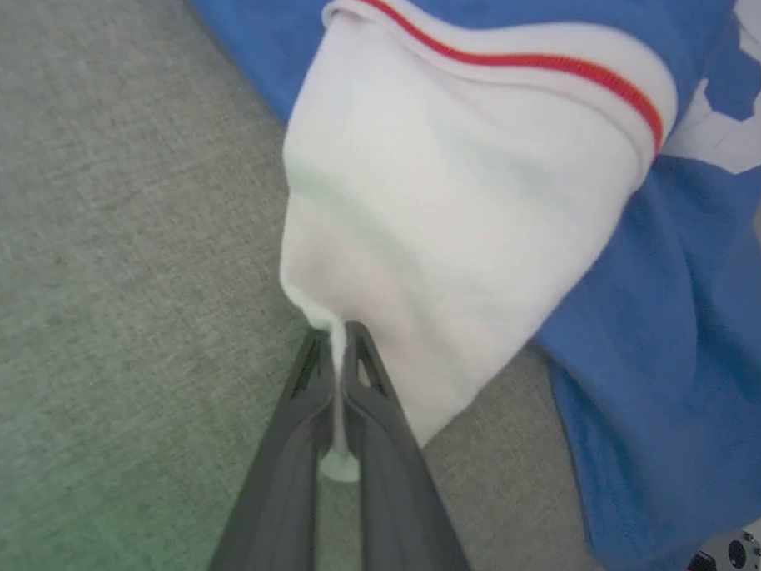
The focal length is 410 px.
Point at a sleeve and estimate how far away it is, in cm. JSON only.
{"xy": [484, 120], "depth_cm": 10.0}
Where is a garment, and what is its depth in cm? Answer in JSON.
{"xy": [506, 213], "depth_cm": 10.1}
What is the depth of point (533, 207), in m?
0.10
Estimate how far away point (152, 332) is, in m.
0.09
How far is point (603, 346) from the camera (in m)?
0.12
